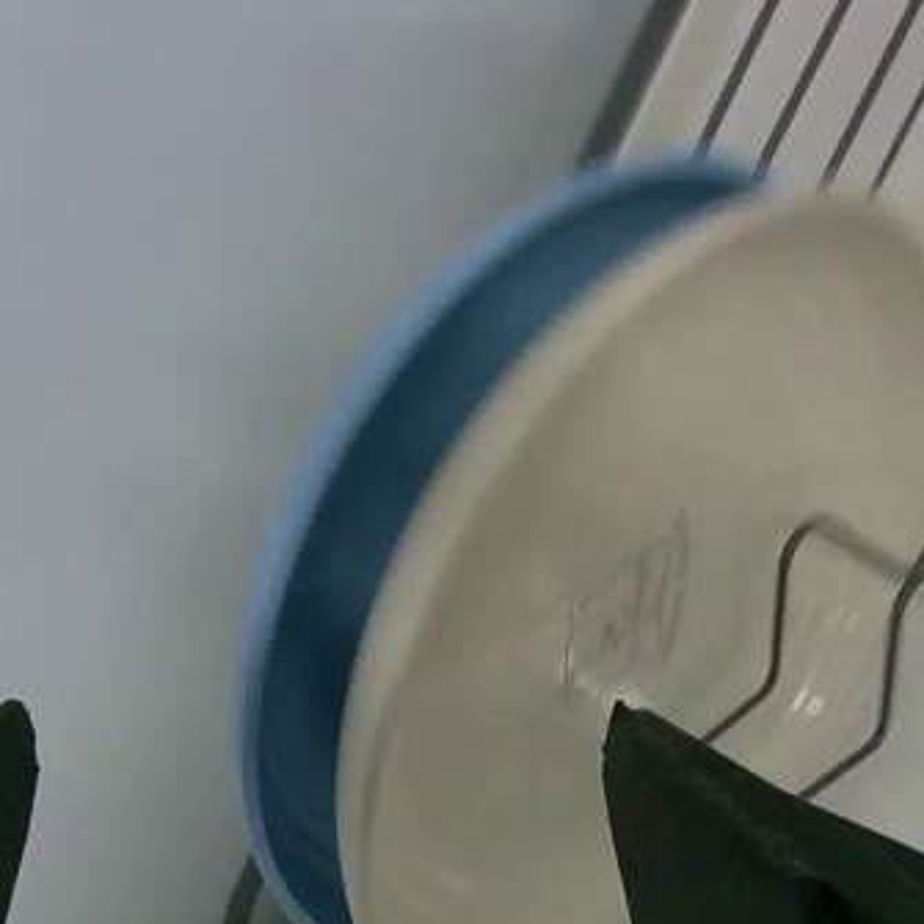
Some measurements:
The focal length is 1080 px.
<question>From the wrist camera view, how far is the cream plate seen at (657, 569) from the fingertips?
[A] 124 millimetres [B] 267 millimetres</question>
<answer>[A] 124 millimetres</answer>
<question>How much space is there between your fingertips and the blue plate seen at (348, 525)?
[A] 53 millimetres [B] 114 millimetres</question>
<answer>[A] 53 millimetres</answer>
